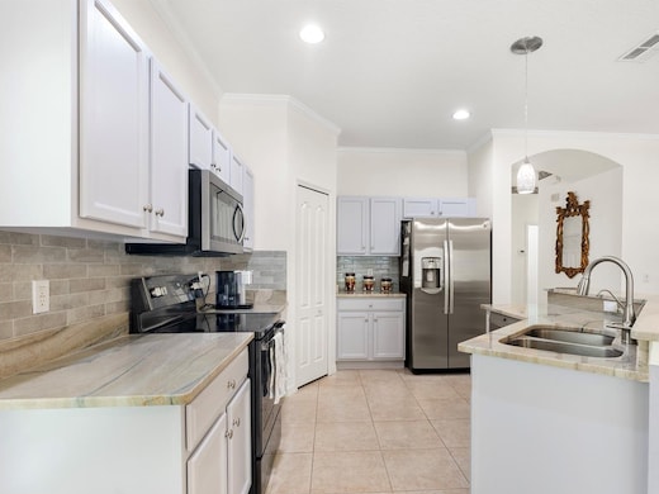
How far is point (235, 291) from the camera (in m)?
2.79
